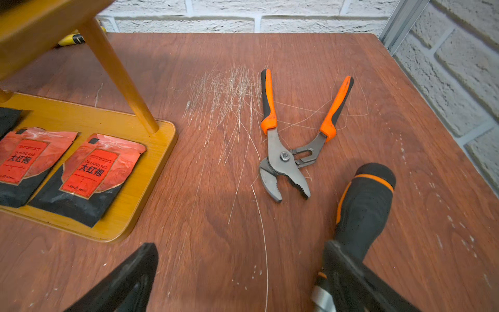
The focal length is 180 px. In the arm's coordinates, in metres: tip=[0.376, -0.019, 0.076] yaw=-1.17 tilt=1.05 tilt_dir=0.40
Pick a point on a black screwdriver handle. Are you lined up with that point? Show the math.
Black screwdriver handle: at (364, 206)
Spot straight below the gripper: (241, 262)
Error right in the image ≈ 0.104 m
Error up in the image ≈ 0.038 m
Image right, in the arm's axes = (cos(yaw), sin(yaw)) = (cos(-1.17), sin(-1.17)) = (0.390, -0.921)
Image up, in the arm's axes = (-sin(yaw), cos(yaw)) = (0.921, 0.390)
Move = error right · image right + error up · image up = 0.104 · (0.390, -0.921) + 0.038 · (0.921, 0.390) = (0.076, -0.081) m
New position = tip + move = (0.376, -0.019) + (0.076, -0.081) = (0.452, -0.100) m
Length of the move = √(0.076² + (-0.081)²) = 0.111 m
Lined up (within 0.02 m)? 0.111 ≥ 0.02, so no
